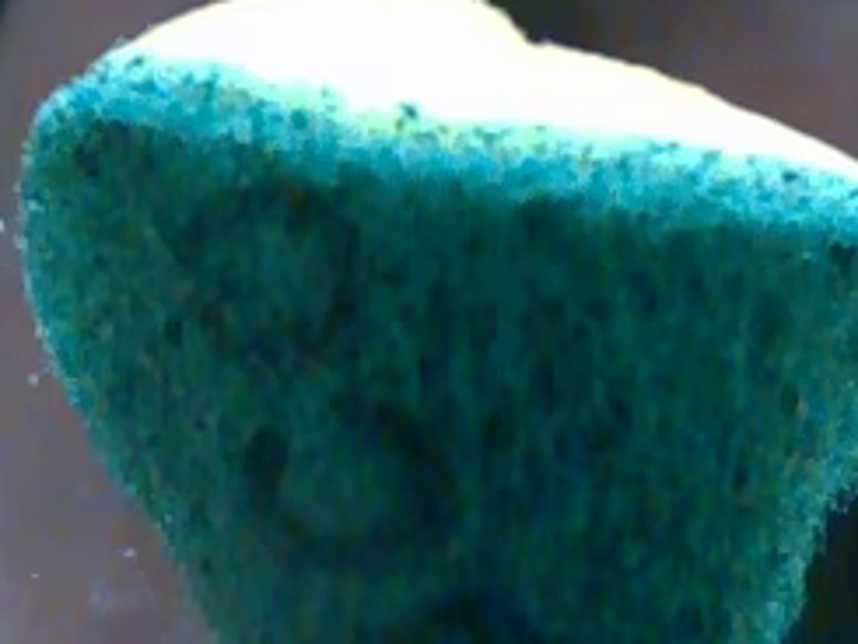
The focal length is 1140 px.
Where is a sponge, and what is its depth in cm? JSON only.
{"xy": [502, 327], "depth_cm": 5.9}
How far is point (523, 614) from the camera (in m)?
0.06
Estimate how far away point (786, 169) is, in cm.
6.0
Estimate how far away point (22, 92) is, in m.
0.20
